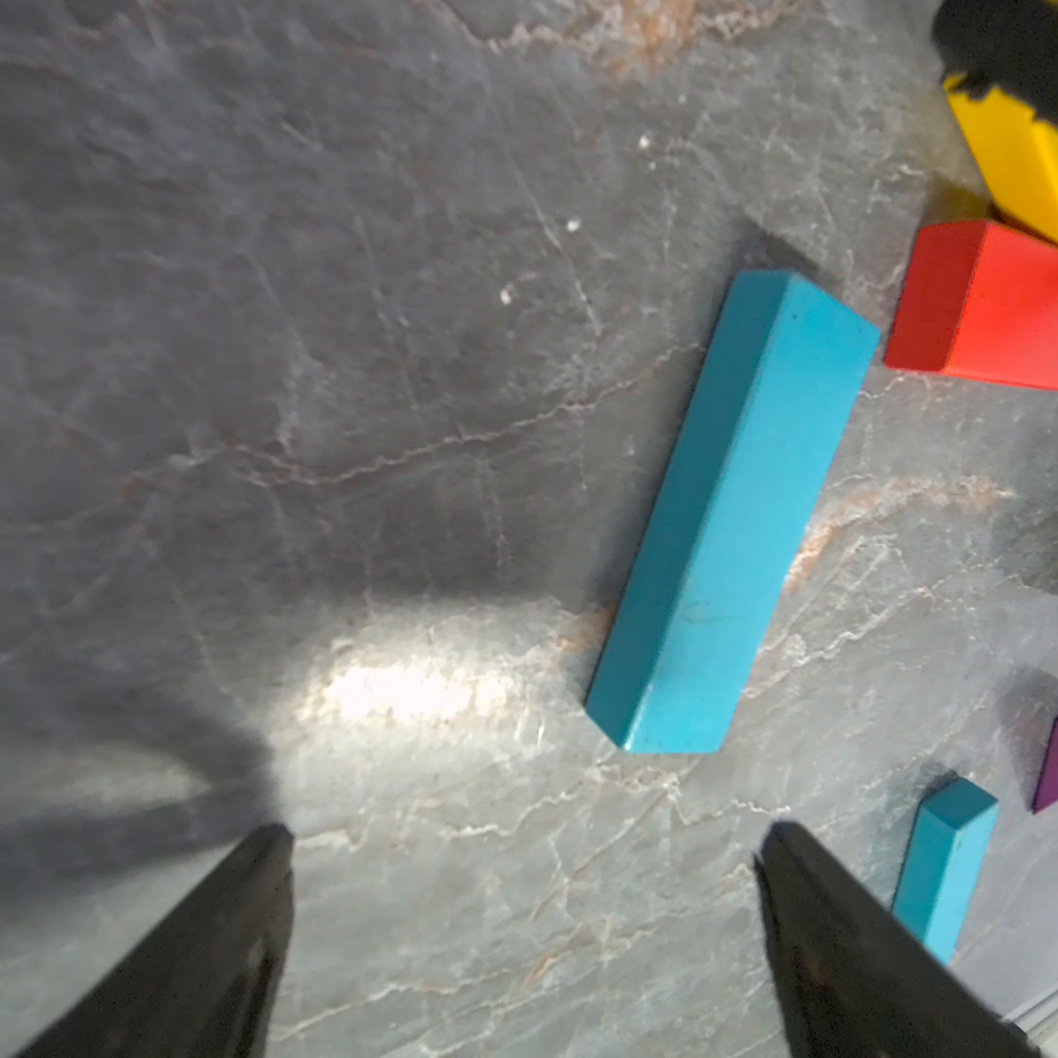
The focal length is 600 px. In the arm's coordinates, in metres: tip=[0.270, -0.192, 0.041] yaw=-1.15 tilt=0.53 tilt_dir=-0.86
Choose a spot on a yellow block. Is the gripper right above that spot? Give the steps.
Yellow block: pixel (1053, 181)
Going straight down, the gripper lands at: (449, 755)
Offset right in the picture ≈ 0.138 m
Offset up in the picture ≈ 0.102 m
Picture right, in the arm's axes = (cos(yaw), sin(yaw)) = (cos(-1.15), sin(-1.15)) = (0.408, -0.913)
Picture up, in the arm's axes = (-sin(yaw), cos(yaw)) = (0.913, 0.408)
Move = offset right × picture right + offset up × picture up = 0.138 × (0.408, -0.913) + 0.102 × (0.913, 0.408) = (0.149, -0.084) m
New position = tip + move = (0.270, -0.192) + (0.149, -0.084) = (0.419, -0.276) m
Distance to move = √(0.149² + (-0.084)²) = 0.171 m
Lined up (within 0.02 m)? 0.171 ≥ 0.02, so no
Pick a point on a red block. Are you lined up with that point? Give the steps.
Red block: pixel (1000, 296)
Going straight down, the gripper lands at: (449, 755)
Offset right in the picture ≈ 0.125 m
Offset up in the picture ≈ 0.080 m
Picture right, in the arm's axes = (cos(yaw), sin(yaw)) = (cos(-1.15), sin(-1.15)) = (0.408, -0.913)
Picture up, in the arm's axes = (-sin(yaw), cos(yaw)) = (0.913, 0.408)
Move = offset right × picture right + offset up × picture up = 0.125 × (0.408, -0.913) + 0.080 × (0.913, 0.408) = (0.124, -0.081) m
New position = tip + move = (0.270, -0.192) + (0.124, -0.081) = (0.394, -0.273) m
Distance to move = √(0.124² + (-0.081)²) = 0.148 m
Lined up (within 0.02 m)? 0.148 ≥ 0.02, so no
